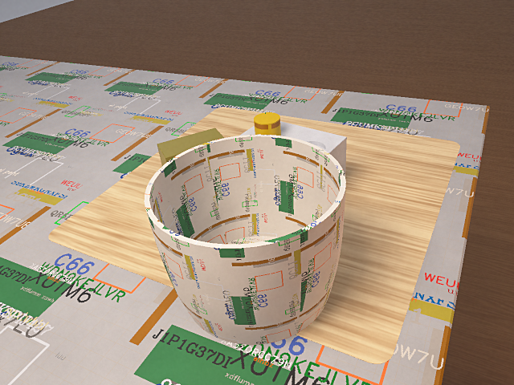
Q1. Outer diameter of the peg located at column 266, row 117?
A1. 31 mm

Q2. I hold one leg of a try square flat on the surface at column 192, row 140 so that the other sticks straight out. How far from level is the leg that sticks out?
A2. 90 deg

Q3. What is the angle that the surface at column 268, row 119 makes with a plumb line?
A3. 88 deg

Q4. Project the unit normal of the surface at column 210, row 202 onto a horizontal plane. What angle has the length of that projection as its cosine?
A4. 5 deg

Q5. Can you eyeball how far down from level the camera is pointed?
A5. 35 deg

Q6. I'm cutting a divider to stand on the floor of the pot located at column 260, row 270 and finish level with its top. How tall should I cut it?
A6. 113 mm

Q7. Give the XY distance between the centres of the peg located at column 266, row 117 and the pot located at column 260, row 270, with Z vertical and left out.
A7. 177 mm

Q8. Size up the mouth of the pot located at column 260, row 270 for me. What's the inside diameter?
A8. 150 mm

